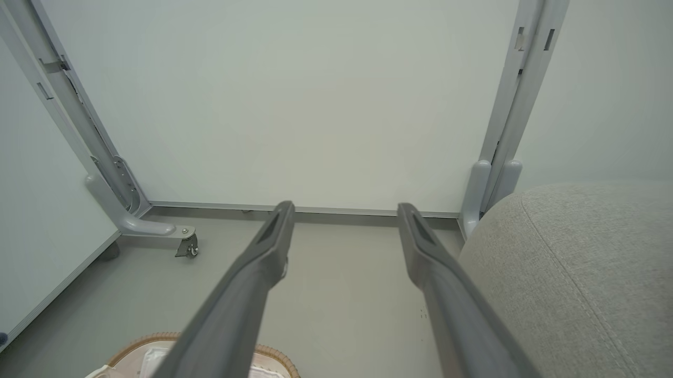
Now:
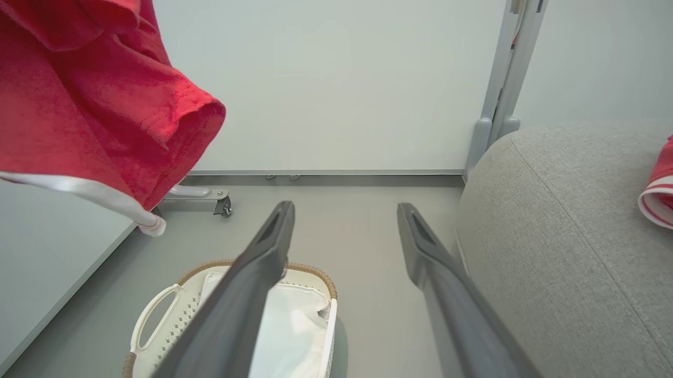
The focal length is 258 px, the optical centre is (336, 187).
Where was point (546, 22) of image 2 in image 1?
[553, 61]
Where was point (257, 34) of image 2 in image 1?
[232, 59]
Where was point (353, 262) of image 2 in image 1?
[333, 324]
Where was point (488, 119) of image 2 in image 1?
[487, 162]
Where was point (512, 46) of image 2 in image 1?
[515, 85]
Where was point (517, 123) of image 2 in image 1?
[518, 167]
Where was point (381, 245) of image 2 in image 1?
[366, 303]
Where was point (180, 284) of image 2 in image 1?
[111, 365]
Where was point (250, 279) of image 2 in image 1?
on the gripper
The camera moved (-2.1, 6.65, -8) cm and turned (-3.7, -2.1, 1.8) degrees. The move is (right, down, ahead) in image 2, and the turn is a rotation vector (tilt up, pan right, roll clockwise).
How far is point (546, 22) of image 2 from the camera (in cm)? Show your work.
Match in image 1: (553, 61)
Lens distortion: too large to triangulate
Depth by eye ≈ 51.4 cm
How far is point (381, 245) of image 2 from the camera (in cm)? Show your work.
Match in image 1: (366, 303)
Lens distortion: small
Corrected for the turn = (366, 303) rotated by (3.7, 2.1, -1.8) degrees = (378, 283)
Parallax in y = 283 - 245 = 38 px
Pixels from centre = 283 - 187 = 96 px
Depth = (focal length × move down - pixels from centre × move ahead) / parallax = (258 × 6.65 - 96 × (-8)) / 38 = (1715.7 - (-768)) / 38 = 2483.7 / 38 = 65.4 cm
